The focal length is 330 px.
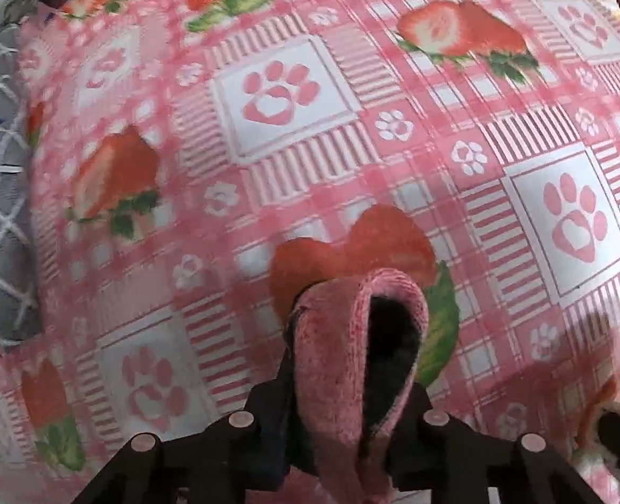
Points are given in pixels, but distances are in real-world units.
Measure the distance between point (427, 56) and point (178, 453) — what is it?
21.3 centimetres

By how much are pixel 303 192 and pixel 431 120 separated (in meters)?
0.075

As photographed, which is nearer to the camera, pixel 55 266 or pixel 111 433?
pixel 111 433

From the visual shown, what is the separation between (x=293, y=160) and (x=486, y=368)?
13.5 centimetres

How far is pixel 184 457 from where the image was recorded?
67 mm

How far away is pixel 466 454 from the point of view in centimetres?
5.8

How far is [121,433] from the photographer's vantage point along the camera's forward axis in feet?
0.497

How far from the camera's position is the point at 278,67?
170 mm

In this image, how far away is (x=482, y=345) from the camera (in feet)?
0.423

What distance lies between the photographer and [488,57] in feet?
0.493

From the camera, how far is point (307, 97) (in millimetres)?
163

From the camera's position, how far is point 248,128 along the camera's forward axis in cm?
16.6

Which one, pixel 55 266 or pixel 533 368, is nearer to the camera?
pixel 533 368

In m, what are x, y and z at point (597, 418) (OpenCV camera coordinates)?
(0.154, 0.088, 0.108)

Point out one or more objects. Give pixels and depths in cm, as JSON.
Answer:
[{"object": "pink strawberry-and-paw tablecloth", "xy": [291, 98], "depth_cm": 16.5}, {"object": "pink fuzzy sock", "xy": [345, 381], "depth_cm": 7.4}]

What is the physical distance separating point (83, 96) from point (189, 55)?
109 mm

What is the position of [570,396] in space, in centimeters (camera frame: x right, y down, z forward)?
(13.1, 7.2, 11.5)
